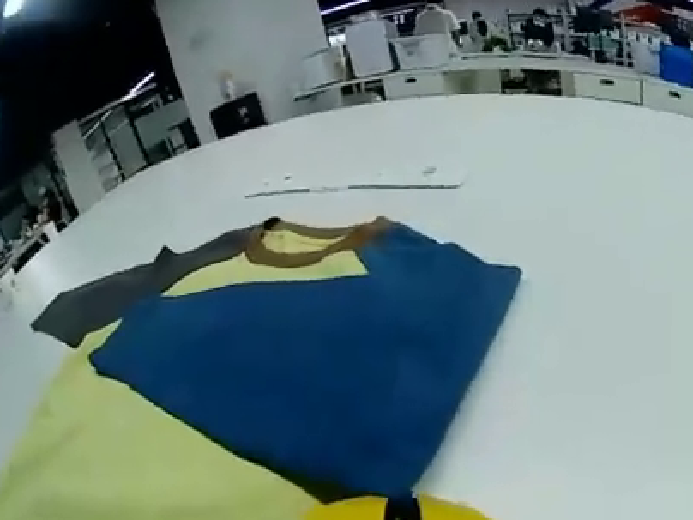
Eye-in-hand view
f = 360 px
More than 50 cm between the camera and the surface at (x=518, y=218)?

no

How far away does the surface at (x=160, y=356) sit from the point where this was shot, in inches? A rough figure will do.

Around 9 in.

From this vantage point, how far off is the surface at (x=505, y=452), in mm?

About 112 mm.

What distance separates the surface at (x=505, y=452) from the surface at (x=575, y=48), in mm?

That's roughly 5722 mm.

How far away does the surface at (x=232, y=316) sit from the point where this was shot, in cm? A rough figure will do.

Maybe 23 cm.

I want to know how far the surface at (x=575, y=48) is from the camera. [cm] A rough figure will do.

The surface at (x=575, y=48) sits about 376 cm away.

